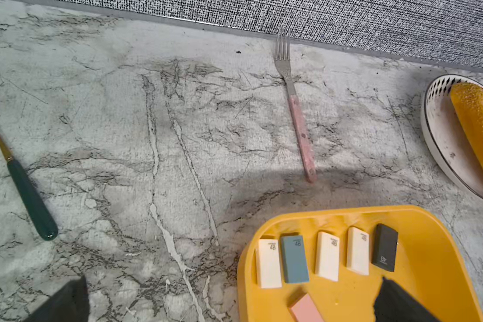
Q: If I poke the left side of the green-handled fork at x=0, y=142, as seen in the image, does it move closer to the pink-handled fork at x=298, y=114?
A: yes
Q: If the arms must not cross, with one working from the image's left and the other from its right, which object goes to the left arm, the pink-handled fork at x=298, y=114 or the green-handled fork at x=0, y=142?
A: the green-handled fork
